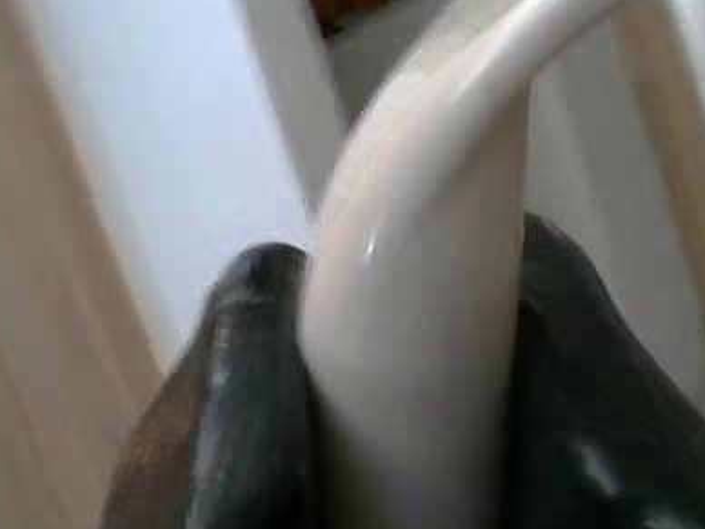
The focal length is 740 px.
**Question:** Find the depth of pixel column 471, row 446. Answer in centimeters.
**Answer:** 6.6 cm.

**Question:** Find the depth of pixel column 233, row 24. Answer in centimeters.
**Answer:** 88.5 cm.

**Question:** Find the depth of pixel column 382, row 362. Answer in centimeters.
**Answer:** 6.3 cm.

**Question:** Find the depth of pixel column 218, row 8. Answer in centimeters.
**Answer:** 88.9 cm.

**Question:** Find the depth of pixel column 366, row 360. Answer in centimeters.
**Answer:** 6.3 cm.

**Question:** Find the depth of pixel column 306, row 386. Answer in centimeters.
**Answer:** 6.4 cm.

